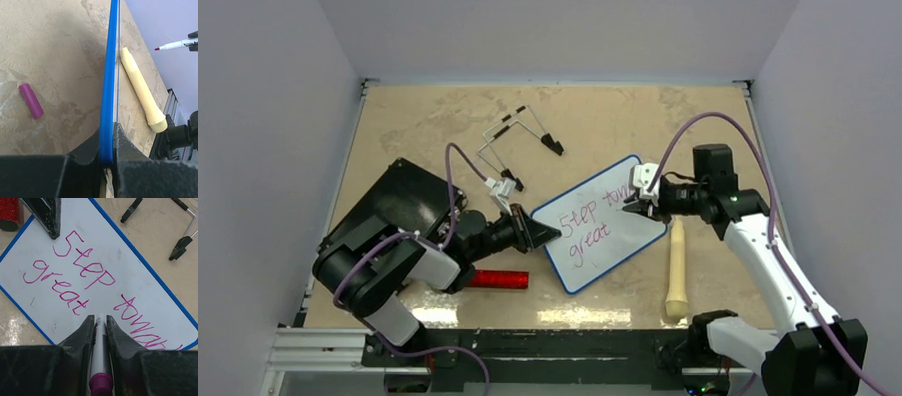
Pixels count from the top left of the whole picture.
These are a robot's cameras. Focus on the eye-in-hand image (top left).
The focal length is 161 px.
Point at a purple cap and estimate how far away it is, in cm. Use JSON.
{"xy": [31, 101], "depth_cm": 18.2}
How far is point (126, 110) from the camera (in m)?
0.36
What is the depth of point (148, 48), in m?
0.67
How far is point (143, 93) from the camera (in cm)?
40.2
